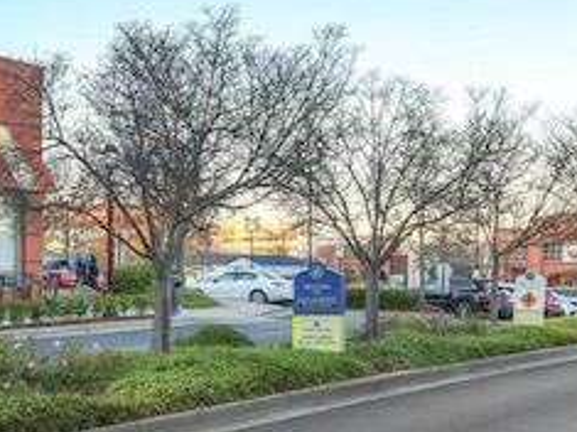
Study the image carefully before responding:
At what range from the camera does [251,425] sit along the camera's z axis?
35.9ft

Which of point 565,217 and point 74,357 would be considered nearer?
point 74,357

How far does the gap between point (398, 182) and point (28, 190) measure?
7.38 metres

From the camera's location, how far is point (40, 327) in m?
27.4

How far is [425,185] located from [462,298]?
2190 centimetres

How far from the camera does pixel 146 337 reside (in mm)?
24553

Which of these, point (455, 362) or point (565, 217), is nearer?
point (455, 362)

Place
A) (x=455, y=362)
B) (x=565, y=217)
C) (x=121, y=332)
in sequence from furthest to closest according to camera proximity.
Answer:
(x=565, y=217), (x=121, y=332), (x=455, y=362)

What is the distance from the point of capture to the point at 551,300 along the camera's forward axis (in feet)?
159

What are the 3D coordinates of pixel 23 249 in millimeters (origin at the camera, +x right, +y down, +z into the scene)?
(-8277, 982, 34166)

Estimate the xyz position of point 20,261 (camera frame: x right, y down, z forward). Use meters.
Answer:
(-8.34, 1.37, 34.08)

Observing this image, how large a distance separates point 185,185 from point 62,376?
15.1ft

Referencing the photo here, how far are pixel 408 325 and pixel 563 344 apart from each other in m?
2.97

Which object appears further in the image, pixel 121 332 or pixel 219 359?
pixel 121 332

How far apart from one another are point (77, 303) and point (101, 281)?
9644 millimetres

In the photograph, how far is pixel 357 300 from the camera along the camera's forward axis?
40.5 m

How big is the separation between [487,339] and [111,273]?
18.8m

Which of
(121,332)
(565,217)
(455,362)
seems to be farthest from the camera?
(565,217)

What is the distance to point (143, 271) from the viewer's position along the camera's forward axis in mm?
39306

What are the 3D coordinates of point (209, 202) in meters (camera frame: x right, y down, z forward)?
(-1.06, -0.18, 14.97)

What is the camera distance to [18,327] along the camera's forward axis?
89.0ft

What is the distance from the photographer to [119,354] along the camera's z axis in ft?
41.4

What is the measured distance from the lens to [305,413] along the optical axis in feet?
39.4
